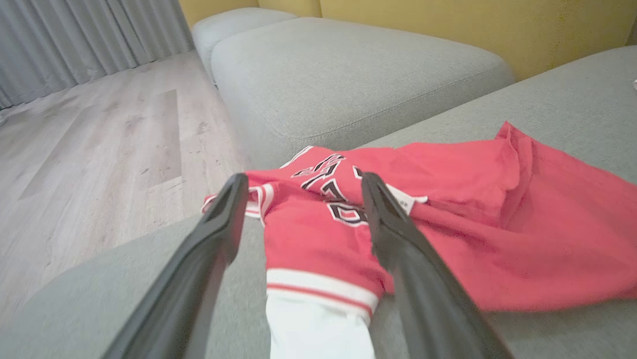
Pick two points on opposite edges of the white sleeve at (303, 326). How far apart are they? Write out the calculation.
Physical size ≈ 6.3 cm
Edges: (268, 326), (367, 326)
Size in the image = 367 − 268 = 99 px
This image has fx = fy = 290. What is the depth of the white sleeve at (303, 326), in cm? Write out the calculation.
Depth = focal length × physical size / size in the image = 290 × 6.3 / 99 = 18.5 cm
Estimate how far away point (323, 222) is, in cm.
23.2
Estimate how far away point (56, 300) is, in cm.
27.0
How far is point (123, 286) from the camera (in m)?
0.259
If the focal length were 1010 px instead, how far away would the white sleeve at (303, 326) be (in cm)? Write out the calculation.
Depth = focal length × physical size / size in the image = 1010 × 6.3 / 99 = 64.3 cm
